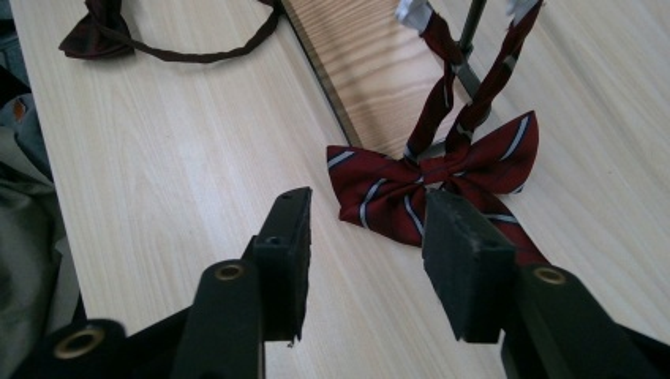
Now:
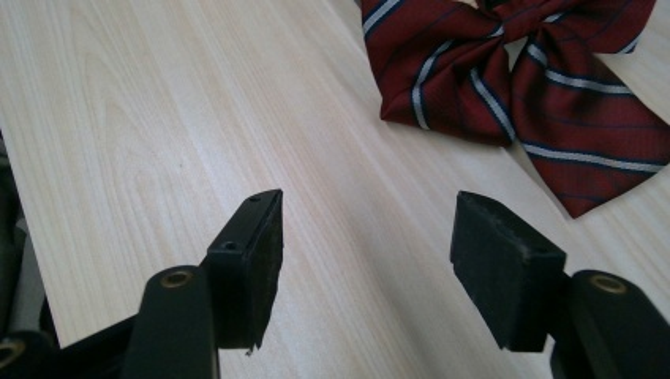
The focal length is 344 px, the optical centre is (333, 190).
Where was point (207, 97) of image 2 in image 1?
[214, 179]
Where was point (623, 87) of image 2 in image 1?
[511, 217]
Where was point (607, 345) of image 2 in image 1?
on the gripper
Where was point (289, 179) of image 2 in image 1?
hidden
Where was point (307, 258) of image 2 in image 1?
hidden
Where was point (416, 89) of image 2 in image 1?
[363, 205]
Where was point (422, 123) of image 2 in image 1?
[366, 226]
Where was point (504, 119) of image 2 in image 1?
[423, 232]
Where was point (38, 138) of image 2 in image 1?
[83, 195]
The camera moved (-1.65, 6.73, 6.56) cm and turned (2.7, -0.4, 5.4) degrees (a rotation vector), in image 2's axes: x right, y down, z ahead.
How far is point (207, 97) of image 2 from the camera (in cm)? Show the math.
In image 1: (214, 179)
Lens distortion: small
Without the rotation = (214, 179) rotated by (-2.7, 0.4, -5.4) degrees = (217, 206)
Parallax in y = 206 - 97 = 109 px
Pixels from centre = 206 - 190 = 16 px
Depth = (focal length · move down - pixels from centre · move ahead) / parallax = (344 · 6.73 - 16 · 6.56) / 109 = (2315.12 - 104.96) / 109 = 2210.16 / 109 = 20.3 cm
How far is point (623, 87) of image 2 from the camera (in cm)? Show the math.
In image 1: (511, 217)
Lens distortion: small
Without the rotation = (511, 217) rotated by (-2.7, 0.4, -5.4) degrees = (517, 216)
Parallax in y = 216 - 87 = 129 px
Pixels from centre = 216 - 190 = 26 px
Depth = (focal length · move down - pixels from centre · move ahead) / parallax = (344 · 6.73 - 26 · 6.56) / 129 = (2315.12 - 170.56) / 129 = 2144.56 / 129 = 16.6 cm
